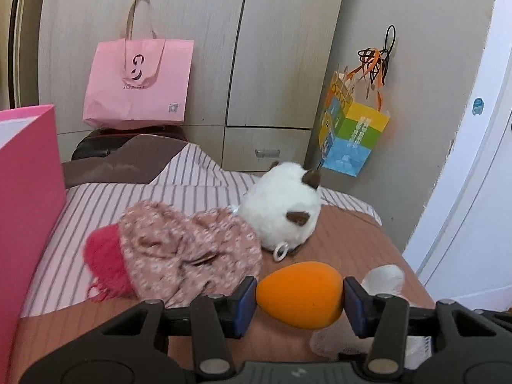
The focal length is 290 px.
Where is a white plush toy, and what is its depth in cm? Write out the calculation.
Pixel: (281, 214)
Edge pixels: (256, 233), (319, 177)
Span in pixels = √((319 - 256)² + (233 - 177)²) = 84 px
Physical span ≈ 7.3 cm
Distance from the camera = focal length · physical span / span in pixels = 290 · 7.3 / 84 = 25.2 cm
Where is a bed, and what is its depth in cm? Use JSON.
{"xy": [352, 248], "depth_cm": 29.6}
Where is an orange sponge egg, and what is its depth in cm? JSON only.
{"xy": [300, 294], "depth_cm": 13.8}
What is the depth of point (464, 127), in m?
0.480
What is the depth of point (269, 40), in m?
0.837
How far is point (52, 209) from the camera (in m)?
0.207
